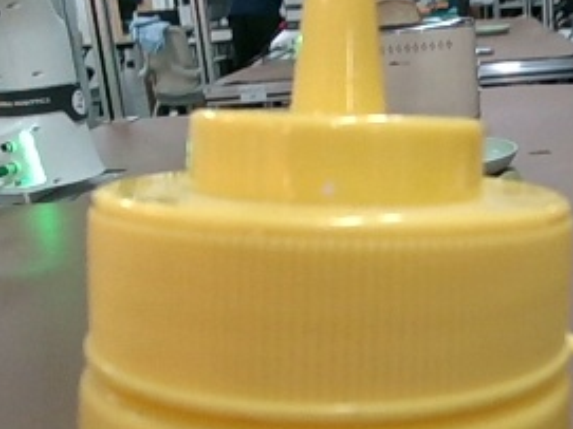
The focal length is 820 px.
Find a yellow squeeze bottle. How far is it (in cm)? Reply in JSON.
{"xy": [328, 387], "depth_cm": 7.5}
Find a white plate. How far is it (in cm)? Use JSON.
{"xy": [508, 151], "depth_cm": 106.0}
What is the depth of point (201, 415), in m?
0.077
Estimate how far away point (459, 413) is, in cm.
7.9
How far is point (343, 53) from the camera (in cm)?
9.5
